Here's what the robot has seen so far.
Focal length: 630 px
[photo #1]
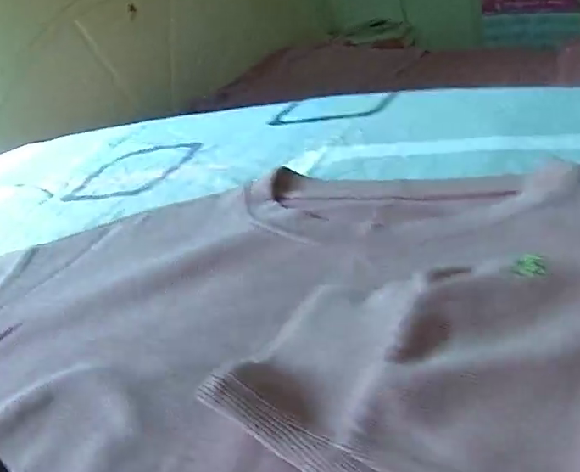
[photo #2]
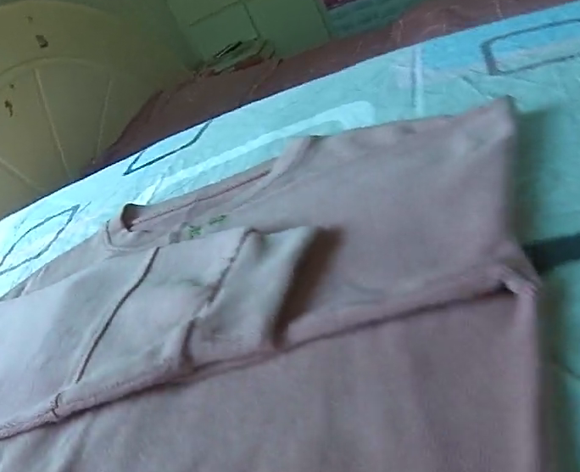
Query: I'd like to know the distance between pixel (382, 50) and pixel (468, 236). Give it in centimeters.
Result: 156.8 cm
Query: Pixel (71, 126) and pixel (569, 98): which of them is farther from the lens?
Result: pixel (71, 126)
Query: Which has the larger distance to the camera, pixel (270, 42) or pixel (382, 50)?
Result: pixel (270, 42)
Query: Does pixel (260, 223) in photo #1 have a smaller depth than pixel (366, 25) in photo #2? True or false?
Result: true
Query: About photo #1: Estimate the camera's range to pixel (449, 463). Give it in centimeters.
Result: 18.5 cm
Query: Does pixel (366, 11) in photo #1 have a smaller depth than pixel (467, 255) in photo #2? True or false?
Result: false
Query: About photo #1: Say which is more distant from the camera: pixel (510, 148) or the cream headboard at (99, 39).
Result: the cream headboard at (99, 39)
